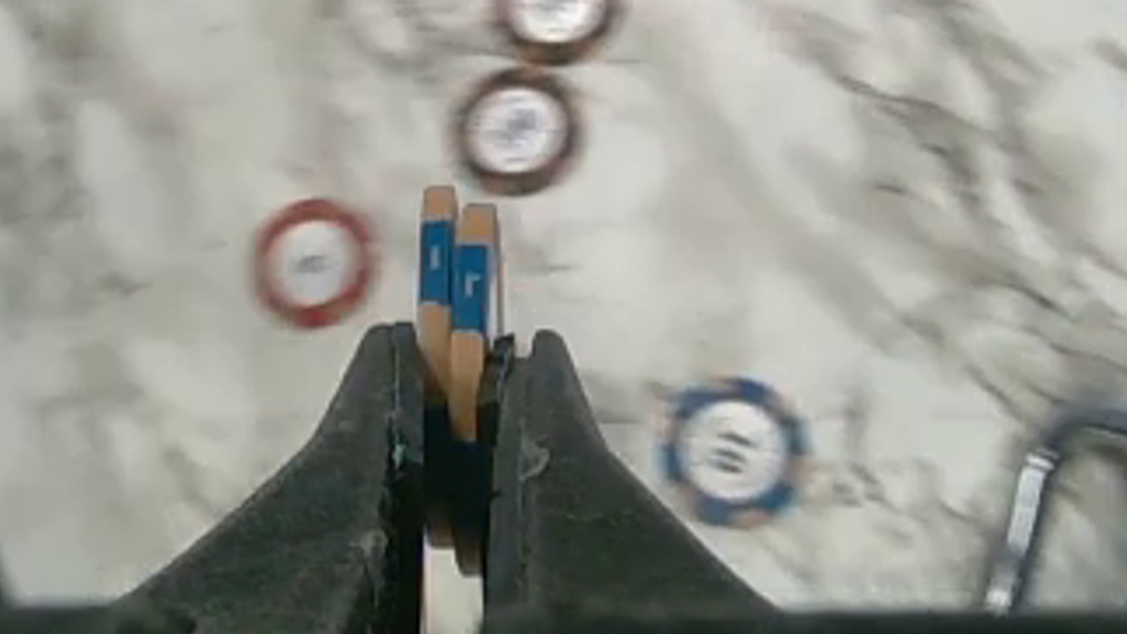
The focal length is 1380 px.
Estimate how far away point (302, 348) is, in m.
0.414
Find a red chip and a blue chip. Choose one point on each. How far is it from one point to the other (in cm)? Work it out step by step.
Red chip: pixel (313, 250), depth ≈ 42.1 cm
Blue chip: pixel (733, 450), depth ≈ 37.6 cm
Difference across the image ≈ 13.3 cm
Depth difference = 42.1 − 37.6 = 4.5 cm
Straight-line distance = √(difference across the image² + depth difference²) = √(13.3² + 4.5²) = 14.0 cm
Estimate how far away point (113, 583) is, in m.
0.410
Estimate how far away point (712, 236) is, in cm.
39.3
